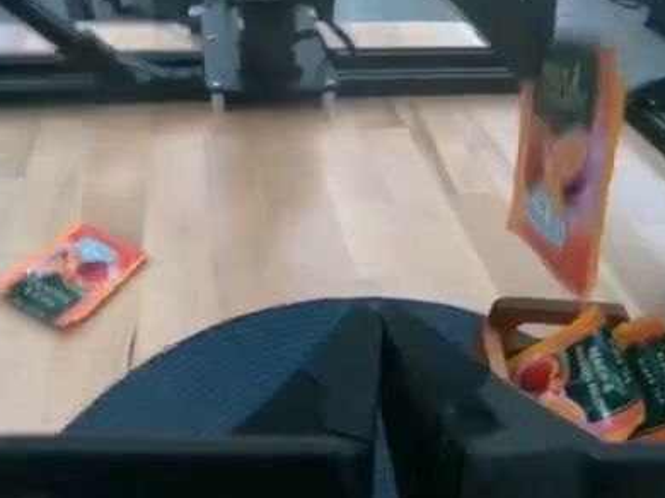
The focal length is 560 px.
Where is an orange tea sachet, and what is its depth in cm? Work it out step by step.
Location: (60, 285)
Edge pixels: (25, 311), (121, 241)
Size in the image = √((121 − 25)² + (311 − 241)²) = 119 px
Real size ≈ 7.4 cm
Depth = focal length × real size / size in the image = 560 × 7.4 / 119 = 34.8 cm
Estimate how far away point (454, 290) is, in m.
0.375
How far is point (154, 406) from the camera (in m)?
0.292
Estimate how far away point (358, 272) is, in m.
0.382
